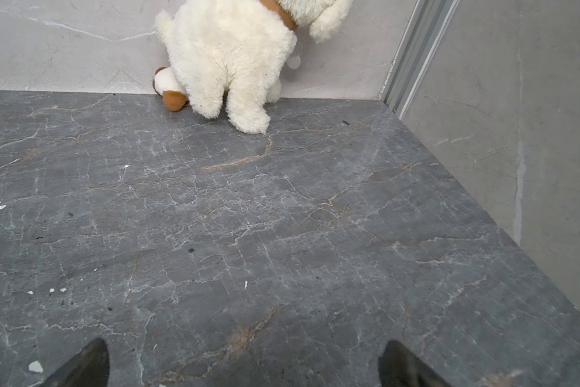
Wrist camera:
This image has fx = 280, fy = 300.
The displacement from the fingertips to the white plush dog in the end-effector frame is 0.024 m left, 0.095 m up and 0.266 m forward.
